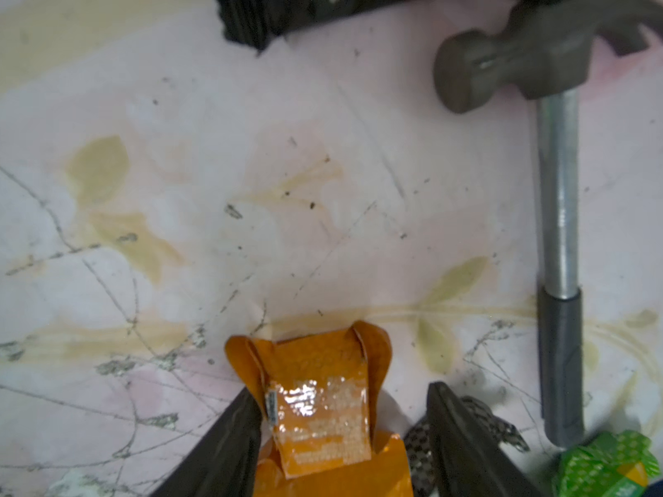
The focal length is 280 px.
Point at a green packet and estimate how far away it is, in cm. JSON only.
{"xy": [609, 468], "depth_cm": 13.8}
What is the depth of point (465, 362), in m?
0.117
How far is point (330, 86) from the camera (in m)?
0.076
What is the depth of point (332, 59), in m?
0.074
